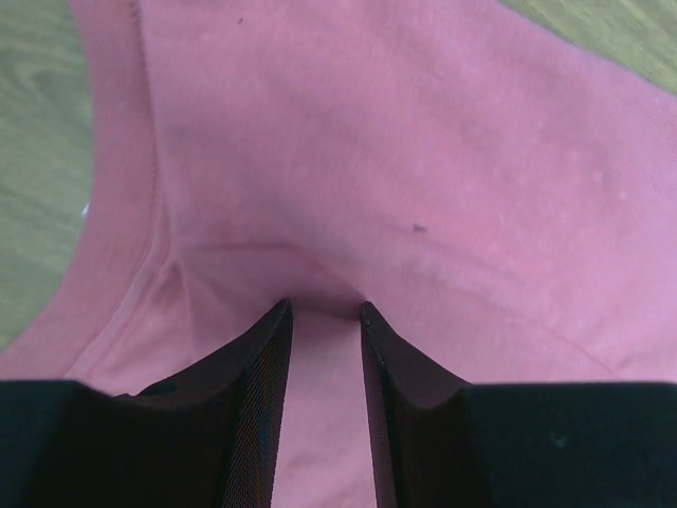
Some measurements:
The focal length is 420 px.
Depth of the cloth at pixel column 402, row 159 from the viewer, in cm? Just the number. 15
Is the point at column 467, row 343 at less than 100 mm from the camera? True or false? false
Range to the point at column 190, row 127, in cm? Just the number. 13
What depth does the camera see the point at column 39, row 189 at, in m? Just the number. 0.13
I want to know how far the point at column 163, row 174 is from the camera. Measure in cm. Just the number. 14
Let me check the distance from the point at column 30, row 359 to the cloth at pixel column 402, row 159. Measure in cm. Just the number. 15
